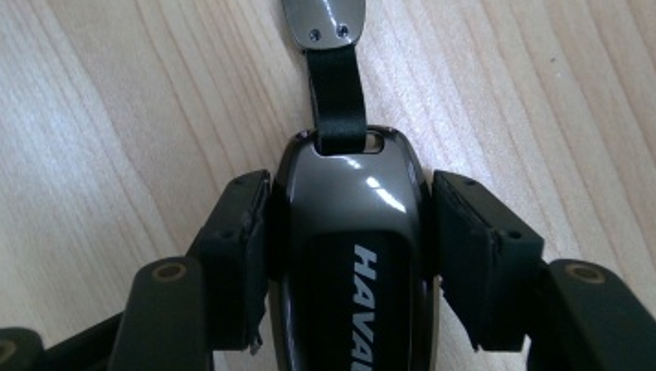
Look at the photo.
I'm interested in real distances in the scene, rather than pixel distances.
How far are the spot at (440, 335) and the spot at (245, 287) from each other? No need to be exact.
7 centimeters
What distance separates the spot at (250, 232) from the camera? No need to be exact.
7 centimeters
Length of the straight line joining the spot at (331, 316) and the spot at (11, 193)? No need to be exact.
9 centimeters
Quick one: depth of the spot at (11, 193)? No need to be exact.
11 centimeters
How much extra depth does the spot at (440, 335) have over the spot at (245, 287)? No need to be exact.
5 centimeters
